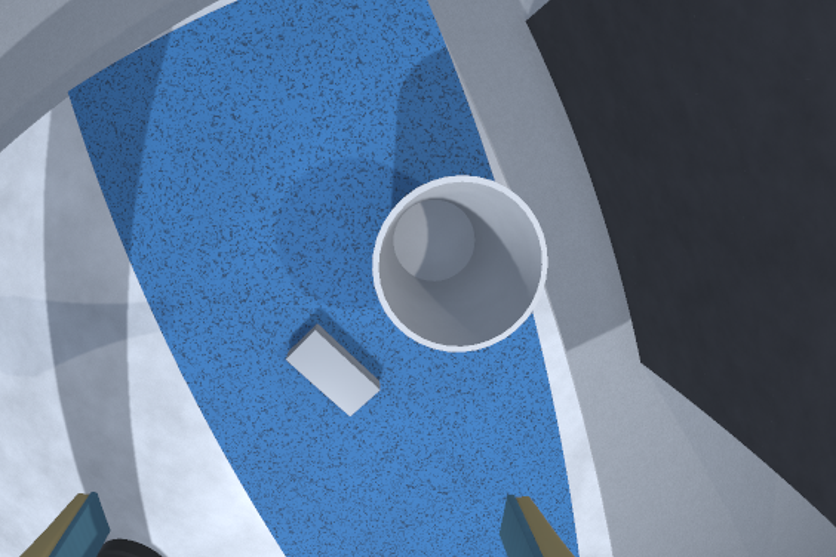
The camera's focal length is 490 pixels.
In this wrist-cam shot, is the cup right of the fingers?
Yes
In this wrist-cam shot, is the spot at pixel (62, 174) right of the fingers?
No
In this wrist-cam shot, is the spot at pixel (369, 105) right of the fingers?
Yes
